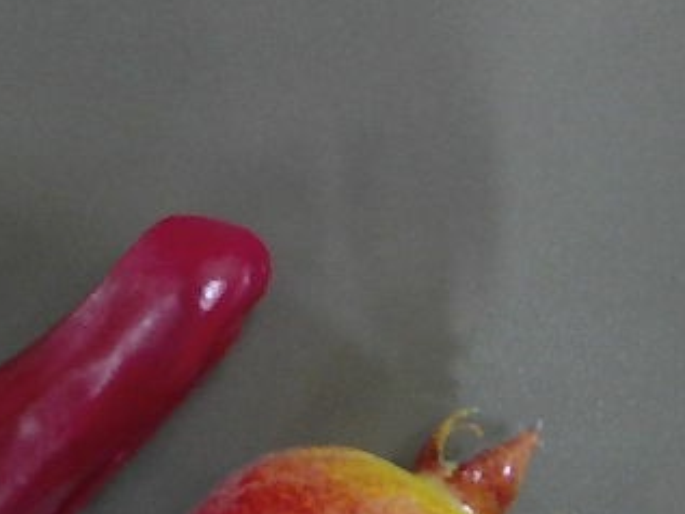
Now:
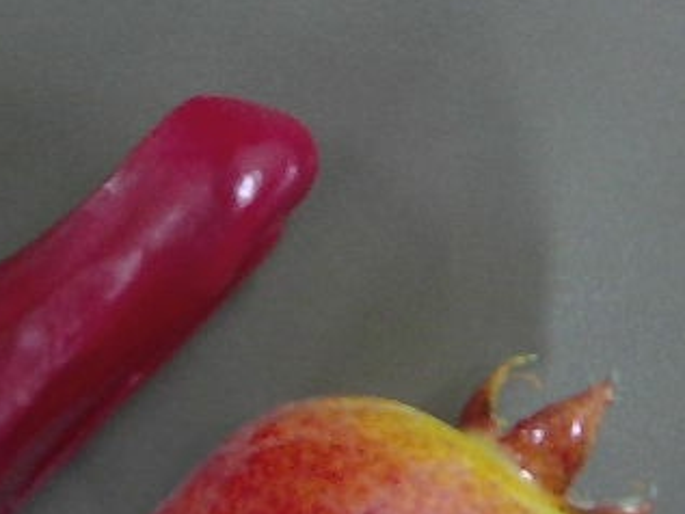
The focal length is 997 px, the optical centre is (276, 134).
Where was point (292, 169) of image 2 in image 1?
[248, 277]
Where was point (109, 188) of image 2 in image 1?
[94, 299]
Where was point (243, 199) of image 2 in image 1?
[206, 304]
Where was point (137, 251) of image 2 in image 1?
[116, 353]
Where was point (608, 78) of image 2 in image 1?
[523, 192]
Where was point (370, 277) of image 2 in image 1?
[324, 366]
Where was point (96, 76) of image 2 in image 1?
[86, 199]
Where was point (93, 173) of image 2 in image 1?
[85, 281]
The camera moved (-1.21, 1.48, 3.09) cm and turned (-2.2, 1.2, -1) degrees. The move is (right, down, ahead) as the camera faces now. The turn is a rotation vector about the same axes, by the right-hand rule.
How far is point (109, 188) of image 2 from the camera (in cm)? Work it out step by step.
Match in image 1: (94, 299)
Lens distortion: small
Corrected for the turn = (94, 299) rotated by (2.2, -1.2, 1) degrees = (71, 257)
Parallax in y = 257 - 188 = 69 px
Pixels from centre = 257 - 134 = 123 px
Depth = (focal length * move down - pixels from centre * move ahead) / parallax = (997 * 1.48 - 123 * 3.09) / 69 = (1475.56 - 380.07) / 69 = 1095.49 / 69 = 15.9 cm
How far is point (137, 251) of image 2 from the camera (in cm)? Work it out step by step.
Match in image 1: (116, 353)
Lens distortion: small
Corrected for the turn = (116, 353) rotated by (2.2, -1.2, 1) degrees = (92, 311)
Parallax in y = 311 - 251 = 60 px
Pixels from centre = 311 - 134 = 177 px
Depth = (focal length * move down - pixels from centre * move ahead) / parallax = (997 * 1.48 - 177 * 3.09) / 60 = (1475.56 - 546.93) / 60 = 928.63 / 60 = 15.5 cm
